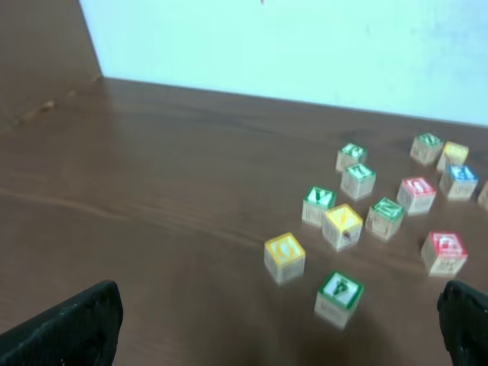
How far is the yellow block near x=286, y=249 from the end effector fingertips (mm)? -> That's about 220 mm.
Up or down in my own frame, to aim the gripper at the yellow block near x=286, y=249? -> Go down.
